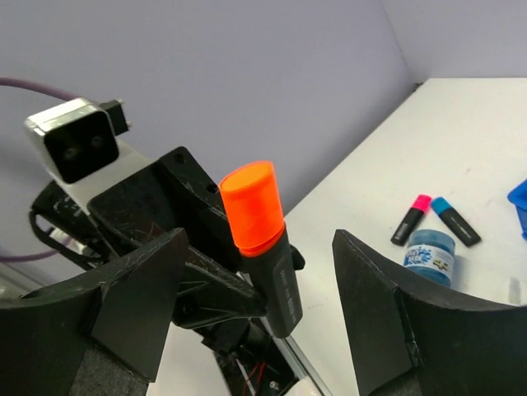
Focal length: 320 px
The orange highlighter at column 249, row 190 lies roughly 3.1 cm from the fingertips.
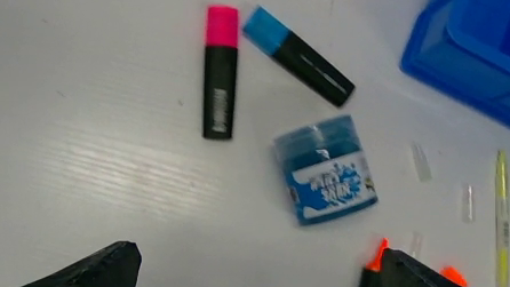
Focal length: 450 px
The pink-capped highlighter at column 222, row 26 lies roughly 25.7 cm from the fingertips.
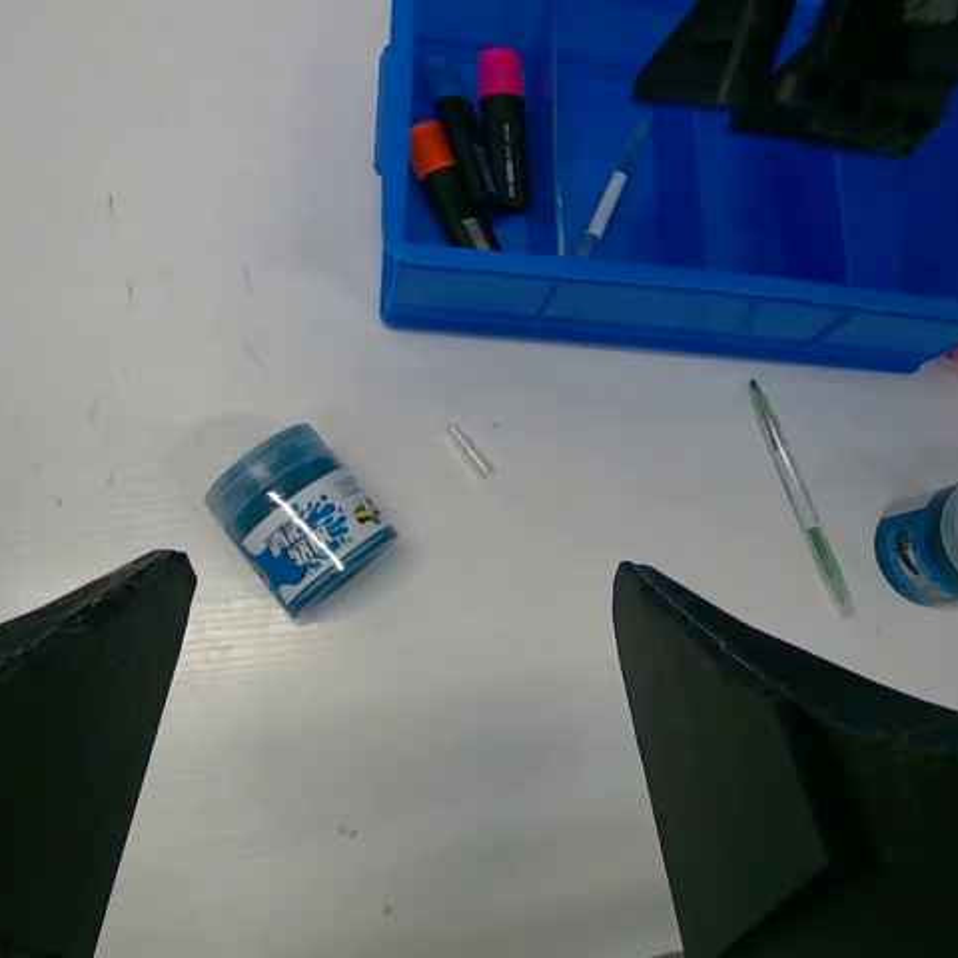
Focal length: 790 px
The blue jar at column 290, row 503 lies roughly 20.5 cm from the fingertips.
